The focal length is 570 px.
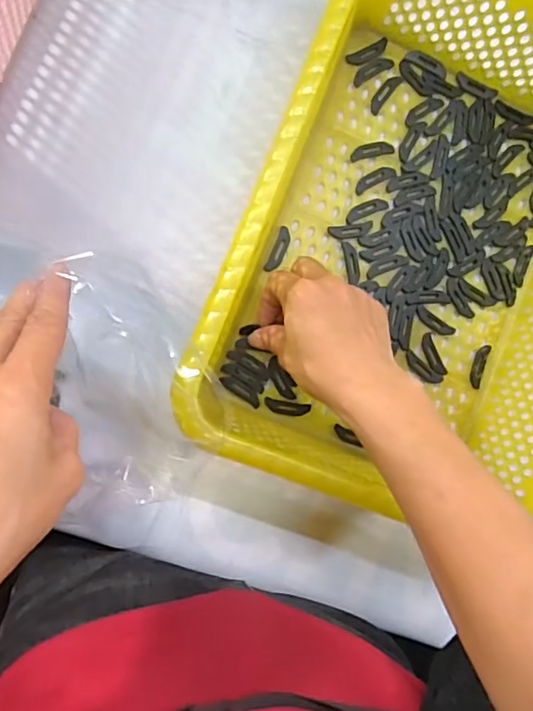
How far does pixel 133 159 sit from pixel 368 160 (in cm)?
17.8

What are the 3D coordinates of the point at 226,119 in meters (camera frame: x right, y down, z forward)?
(-0.030, -0.177, 0.424)

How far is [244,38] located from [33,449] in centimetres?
35.0

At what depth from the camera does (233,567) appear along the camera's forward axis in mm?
421

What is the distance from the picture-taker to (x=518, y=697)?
25.5 centimetres

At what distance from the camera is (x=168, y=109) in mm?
415

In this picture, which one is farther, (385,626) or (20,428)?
(385,626)

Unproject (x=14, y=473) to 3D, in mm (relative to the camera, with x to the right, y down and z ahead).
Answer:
(-94, 44, 211)

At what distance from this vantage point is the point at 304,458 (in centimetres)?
35.1

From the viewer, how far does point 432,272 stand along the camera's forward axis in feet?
1.464

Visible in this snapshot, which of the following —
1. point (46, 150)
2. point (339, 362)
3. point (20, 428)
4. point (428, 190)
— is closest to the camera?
point (20, 428)

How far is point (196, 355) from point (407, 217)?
8.37 inches

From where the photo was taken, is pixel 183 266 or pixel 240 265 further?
pixel 183 266

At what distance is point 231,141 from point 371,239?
12.9cm

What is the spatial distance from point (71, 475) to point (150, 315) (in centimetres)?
19.0

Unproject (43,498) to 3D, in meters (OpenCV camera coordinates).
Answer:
(-0.088, 0.057, 0.224)

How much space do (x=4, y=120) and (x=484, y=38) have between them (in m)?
0.348

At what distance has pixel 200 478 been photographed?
41.9cm

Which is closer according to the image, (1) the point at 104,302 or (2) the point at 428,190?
(1) the point at 104,302

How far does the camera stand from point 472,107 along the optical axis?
0.449 m

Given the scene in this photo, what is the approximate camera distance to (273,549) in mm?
427

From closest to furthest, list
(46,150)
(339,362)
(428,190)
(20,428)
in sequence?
(20,428), (339,362), (46,150), (428,190)

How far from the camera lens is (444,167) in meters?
0.445
